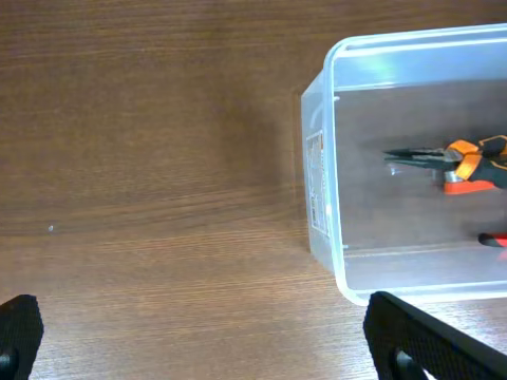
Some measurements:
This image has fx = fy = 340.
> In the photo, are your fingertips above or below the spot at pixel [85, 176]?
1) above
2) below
2
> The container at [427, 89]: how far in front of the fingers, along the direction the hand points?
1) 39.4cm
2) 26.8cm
2
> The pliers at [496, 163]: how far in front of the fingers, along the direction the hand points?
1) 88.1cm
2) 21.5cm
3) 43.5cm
2
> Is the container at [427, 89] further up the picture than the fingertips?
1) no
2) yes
2
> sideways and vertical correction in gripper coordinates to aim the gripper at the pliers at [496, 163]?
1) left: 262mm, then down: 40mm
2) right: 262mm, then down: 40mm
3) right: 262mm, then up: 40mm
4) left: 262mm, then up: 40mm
2
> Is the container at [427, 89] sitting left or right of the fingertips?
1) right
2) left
1
